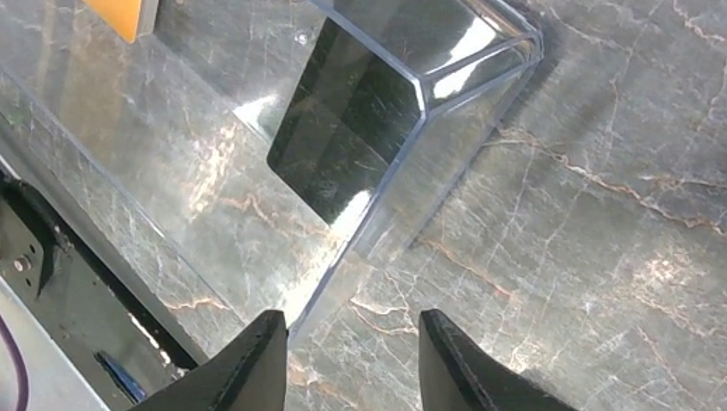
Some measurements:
[request] I want to know how far the spot at (369, 312) is from the camera.
(A) 23.1cm (B) 14.1cm
[reply] (A) 23.1cm
[request] Would the spot at (573, 204) be farther from the viewpoint than the spot at (155, 326)?
(A) No (B) Yes
[reply] (A) No
[request] From the spot at (573, 204), how far is the spot at (559, 38)?
(A) 1.1cm (B) 4.4cm (C) 2.2cm
[reply] (B) 4.4cm
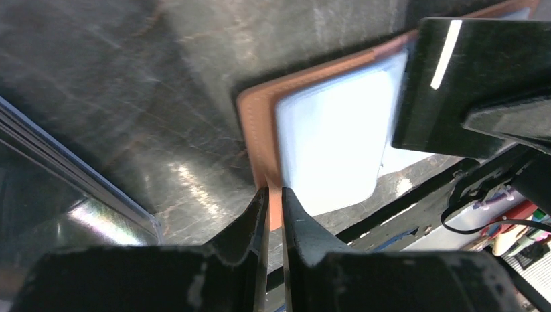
[request] I want to know how far the spot at (531, 64) is from the camera.
(A) 11.2cm (B) 23.7cm
[reply] (A) 11.2cm
[request] Would the spot at (54, 205) be farther from the viewpoint than the spot at (544, 266)?
(A) Yes (B) No
[reply] (B) No
[request] From the spot at (544, 266), how far is the spot at (215, 59)?
(A) 278.2cm (B) 446.1cm
[reply] (B) 446.1cm
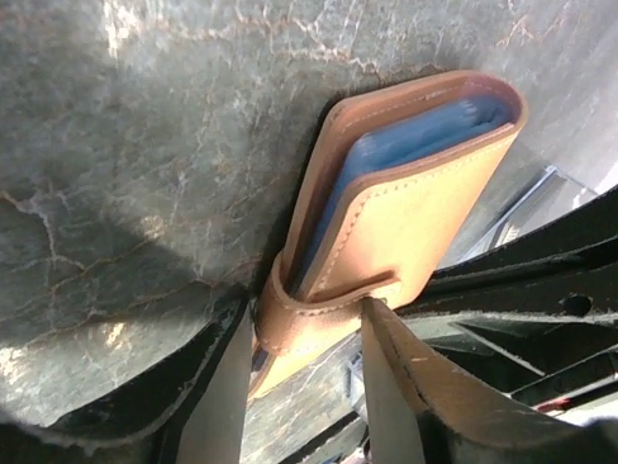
[request] I want to know how far the spot at (80, 193) is from the camera.
(A) 4.7cm (B) 8.3cm
[reply] (B) 8.3cm
[request] Would the spot at (113, 57) be farther from the viewpoint than the spot at (277, 137)?
(A) No (B) Yes
[reply] (A) No
[request] From the spot at (113, 57), how far is the spot at (80, 193)?
(A) 2.2cm (B) 5.0cm (C) 3.3cm
[reply] (A) 2.2cm
